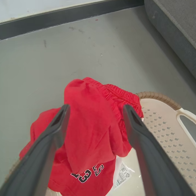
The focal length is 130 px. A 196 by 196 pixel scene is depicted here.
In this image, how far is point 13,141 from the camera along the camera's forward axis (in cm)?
30.2

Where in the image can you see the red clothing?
(90, 130)

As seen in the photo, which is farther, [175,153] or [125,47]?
[125,47]

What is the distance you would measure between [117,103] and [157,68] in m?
0.304

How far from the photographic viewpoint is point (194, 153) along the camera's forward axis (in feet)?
0.775

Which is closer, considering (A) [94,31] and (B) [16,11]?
(B) [16,11]

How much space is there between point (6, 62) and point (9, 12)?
5.14 inches

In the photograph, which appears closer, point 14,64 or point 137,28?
point 14,64

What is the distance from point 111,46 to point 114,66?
0.075m

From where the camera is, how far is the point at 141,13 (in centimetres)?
51.7

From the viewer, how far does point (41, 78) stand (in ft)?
1.205

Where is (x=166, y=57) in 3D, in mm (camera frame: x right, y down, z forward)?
(239, -141, 465)

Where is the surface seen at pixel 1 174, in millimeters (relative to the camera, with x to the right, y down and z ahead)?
(-212, 170, 275)

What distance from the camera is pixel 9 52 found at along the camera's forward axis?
377mm

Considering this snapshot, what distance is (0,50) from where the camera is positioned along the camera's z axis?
1.225 feet

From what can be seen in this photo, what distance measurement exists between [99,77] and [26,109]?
21.7 centimetres

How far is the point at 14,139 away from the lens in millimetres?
304

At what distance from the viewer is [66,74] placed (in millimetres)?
384
